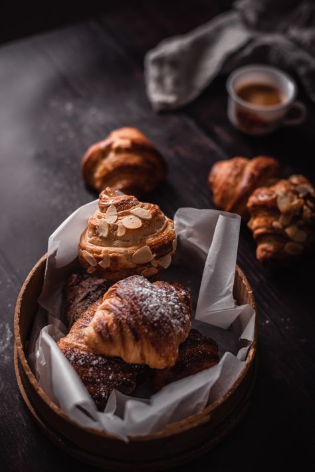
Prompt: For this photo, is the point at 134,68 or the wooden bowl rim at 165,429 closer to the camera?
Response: wooden bowl rim at 165,429

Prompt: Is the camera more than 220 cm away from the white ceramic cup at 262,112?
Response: no

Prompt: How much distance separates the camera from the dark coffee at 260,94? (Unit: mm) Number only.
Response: 1093

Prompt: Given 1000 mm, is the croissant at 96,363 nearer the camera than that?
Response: yes

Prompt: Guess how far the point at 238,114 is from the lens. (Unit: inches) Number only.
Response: 42

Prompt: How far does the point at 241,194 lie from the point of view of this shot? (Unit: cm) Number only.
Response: 95

